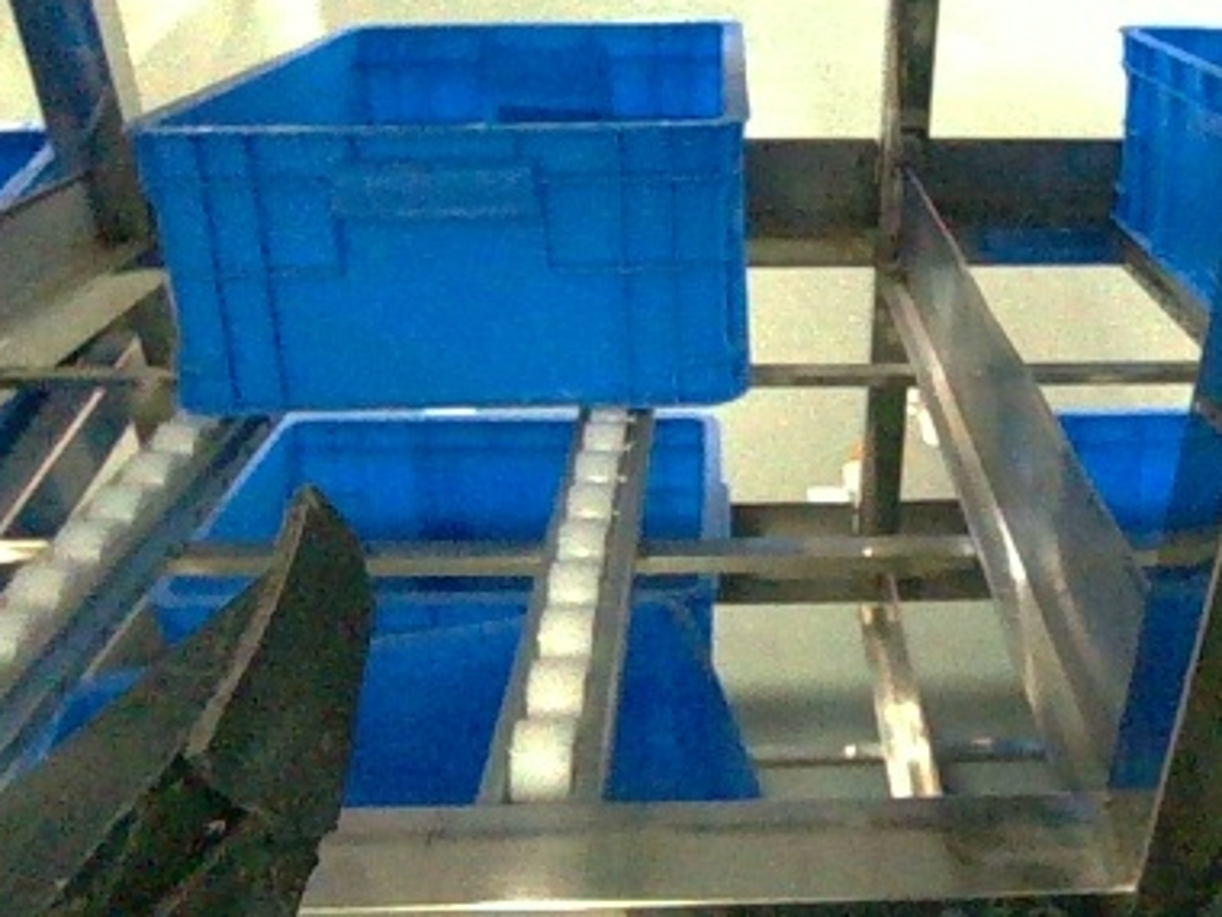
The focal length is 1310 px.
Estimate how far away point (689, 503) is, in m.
1.25
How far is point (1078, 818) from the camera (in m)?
0.44
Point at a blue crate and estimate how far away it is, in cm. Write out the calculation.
Position in the image: (422, 217)
Endpoints: (163, 223), (745, 211)
Size in the image = √((745 - 163)² + (223 - 211)²) = 582 px
Real size ≈ 30.0 cm
Distance from the camera = focal length · real size / size in the image = 1310 · 30.0 / 582 = 67.5 cm
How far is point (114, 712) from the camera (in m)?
0.08
